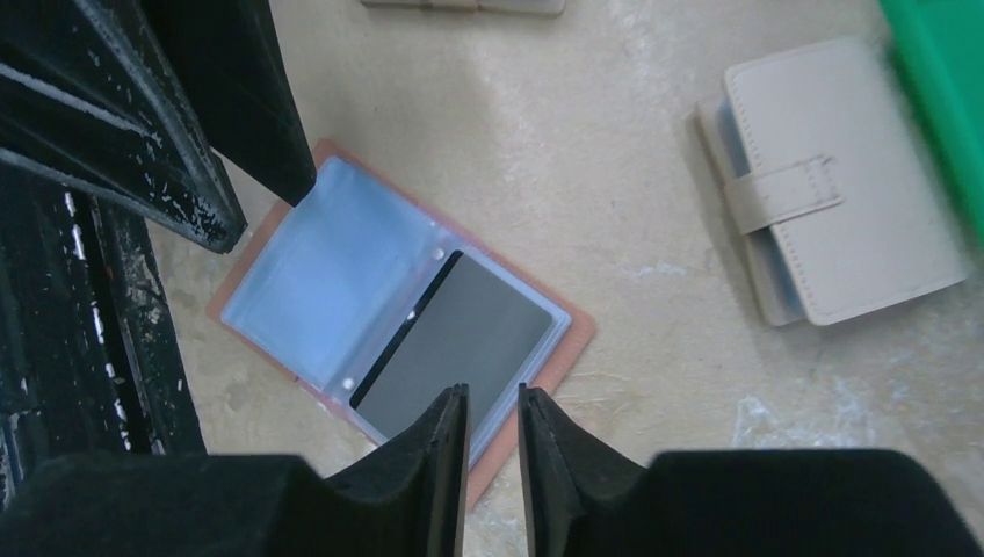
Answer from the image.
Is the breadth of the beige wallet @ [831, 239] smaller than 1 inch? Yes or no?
no
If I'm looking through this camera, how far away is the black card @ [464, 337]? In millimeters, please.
219 millimeters
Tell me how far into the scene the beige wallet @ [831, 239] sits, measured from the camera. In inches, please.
7.3 inches
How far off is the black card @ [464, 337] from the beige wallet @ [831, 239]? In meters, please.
0.148 meters
